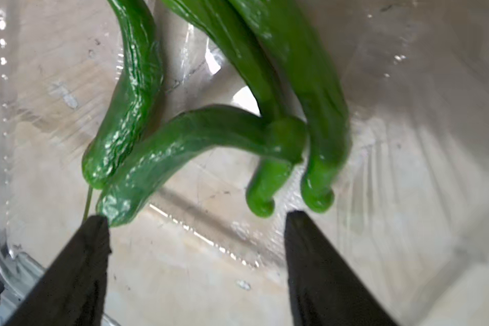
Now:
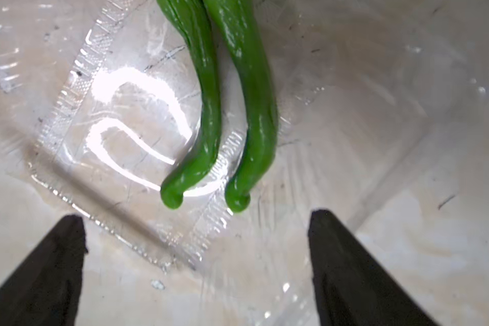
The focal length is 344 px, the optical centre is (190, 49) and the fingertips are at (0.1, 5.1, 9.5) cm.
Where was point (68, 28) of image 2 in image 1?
[110, 40]
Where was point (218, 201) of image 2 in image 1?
[296, 199]
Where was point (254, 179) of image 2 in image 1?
[329, 176]
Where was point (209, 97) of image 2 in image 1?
[258, 91]
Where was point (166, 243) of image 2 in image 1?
[247, 241]
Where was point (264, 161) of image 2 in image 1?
[335, 159]
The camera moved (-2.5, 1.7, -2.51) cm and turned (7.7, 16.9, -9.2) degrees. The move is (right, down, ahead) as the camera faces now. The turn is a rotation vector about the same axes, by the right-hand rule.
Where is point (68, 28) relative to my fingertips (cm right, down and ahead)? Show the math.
In image 1: (110, 40)
Lens distortion: small
Without the rotation = (110, 40) rotated by (-7.7, -16.9, 9.2) degrees = (-10, 65)
Shift in x = -10 - 68 = -78 px
Pixels from centre = -10 - 190 = -200 px
Depth = (focal length * move right - pixels from centre * move ahead) / shift = (344 * (-2.5) - (-200) * (-2.51)) / (-78) = (-860 - 502) / (-78) = -1362 / (-78) = 17.5 cm
Right of the camera = (x - centre x) * depth / focal length = (68 - 190) * 17.5 / 344 = -6.2 cm
Down from the camera = (y - centre y) * depth / focal length = (28 - 49) * 17.5 / 344 = -1.1 cm
From the fingertips = (right, down, depth) - fingertips = (-6.2, -1.1, 17.5) - (0.1, 5.1, 9.5) = (-6.3, -6.2, 8.0) cm
Would closing now pinch that exact spot? no
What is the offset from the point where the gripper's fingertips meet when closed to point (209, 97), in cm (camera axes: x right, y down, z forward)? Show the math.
In image 1: (258, 91)
Lens distortion: small
Without the rotation = (258, 91) rotated by (-7.7, -16.9, 9.2) degrees = (145, 141)
Shift in x = 145 - 209 = -64 px
Pixels from centre = 145 - 190 = -45 px
Depth = (focal length * move right - pixels from centre * move ahead) / shift = (344 * (-2.5) - (-45) * (-2.51)) / (-64) = (-860 - 112.95) / (-64) = -972.95 / (-64) = 15.2 cm
Right of the camera = (x - centre x) * depth / focal length = (209 - 190) * 15.2 / 344 = 0.8 cm
Down from the camera = (y - centre y) * depth / focal length = (97 - 49) * 15.2 / 344 = 2.1 cm
From the fingertips = (right, down, depth) - fingertips = (0.8, 2.1, 15.2) - (0.1, 5.1, 9.5) = (0.7, -3.0, 5.7) cm
Would closing now pinch that exact spot? no
